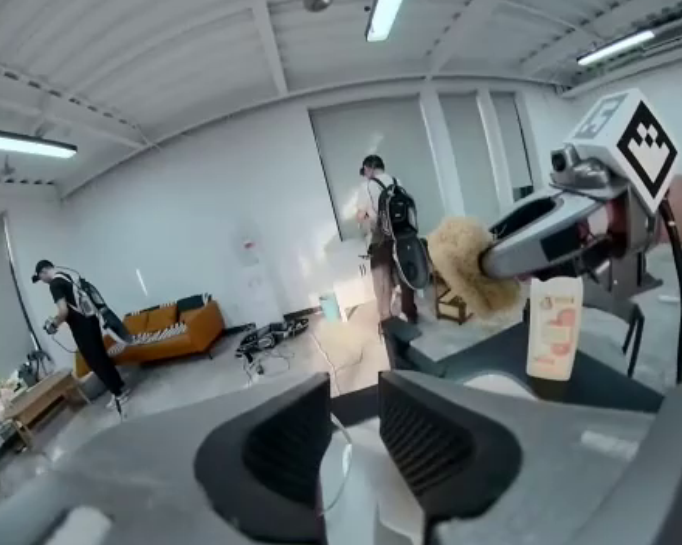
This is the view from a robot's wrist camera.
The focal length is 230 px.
I'd like the distance from the camera to point (296, 279). I need it in centimeters. No need to be exact. Digits only.
284
Has point (330, 147) got more than 400 cm of space between it and the camera? True or false?
False
How far is point (158, 301) from where the picture was taken (centimeters)? No need to be exact. Digits only.
273
